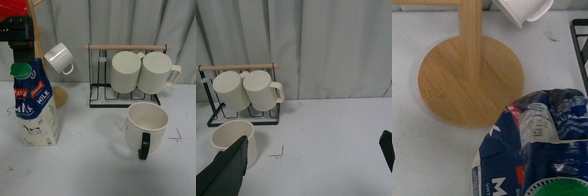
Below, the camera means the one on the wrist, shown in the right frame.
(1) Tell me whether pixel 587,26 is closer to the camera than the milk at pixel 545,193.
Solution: no
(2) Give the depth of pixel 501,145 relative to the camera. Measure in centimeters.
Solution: 19.5 centimeters
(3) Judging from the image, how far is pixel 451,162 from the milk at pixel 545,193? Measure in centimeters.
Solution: 22.5 centimeters
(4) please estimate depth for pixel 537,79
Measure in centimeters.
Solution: 37.5 centimeters
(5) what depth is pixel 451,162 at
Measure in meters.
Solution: 0.323 meters
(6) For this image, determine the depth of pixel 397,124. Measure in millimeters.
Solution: 340 millimeters
